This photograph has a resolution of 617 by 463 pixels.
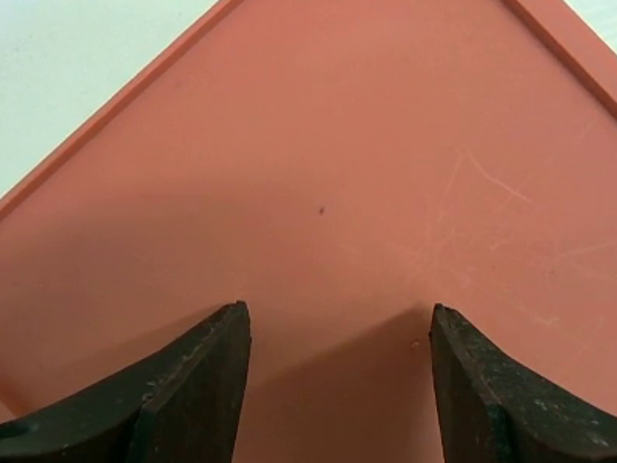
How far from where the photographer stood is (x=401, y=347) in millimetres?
155

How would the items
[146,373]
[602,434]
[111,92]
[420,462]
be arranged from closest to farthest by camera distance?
[602,434] < [146,373] < [420,462] < [111,92]

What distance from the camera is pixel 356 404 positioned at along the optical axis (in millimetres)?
154

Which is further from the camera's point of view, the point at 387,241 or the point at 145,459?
the point at 387,241

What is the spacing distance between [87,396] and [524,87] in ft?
0.42

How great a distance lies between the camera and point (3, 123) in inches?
12.15

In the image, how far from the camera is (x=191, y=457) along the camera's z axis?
108 mm

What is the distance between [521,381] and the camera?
9.2 cm

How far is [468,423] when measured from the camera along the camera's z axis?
97 mm

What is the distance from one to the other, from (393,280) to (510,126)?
0.168 ft

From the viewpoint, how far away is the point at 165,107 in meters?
0.16

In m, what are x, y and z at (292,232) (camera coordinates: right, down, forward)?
(-0.004, 0.000, 0.158)

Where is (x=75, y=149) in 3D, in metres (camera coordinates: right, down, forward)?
(-0.058, -0.020, 0.159)

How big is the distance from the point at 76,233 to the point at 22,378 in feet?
0.12

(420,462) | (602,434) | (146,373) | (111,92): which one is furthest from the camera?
(111,92)

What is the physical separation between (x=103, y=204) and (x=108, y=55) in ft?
0.58

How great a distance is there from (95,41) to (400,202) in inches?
8.52

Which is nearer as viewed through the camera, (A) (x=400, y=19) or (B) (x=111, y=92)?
(A) (x=400, y=19)

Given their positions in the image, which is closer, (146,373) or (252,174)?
(146,373)

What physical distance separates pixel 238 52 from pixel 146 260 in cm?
5.8

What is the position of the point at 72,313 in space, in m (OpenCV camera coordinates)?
(-0.059, 0.020, 0.158)

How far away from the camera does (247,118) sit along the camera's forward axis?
159 millimetres

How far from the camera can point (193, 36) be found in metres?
0.16
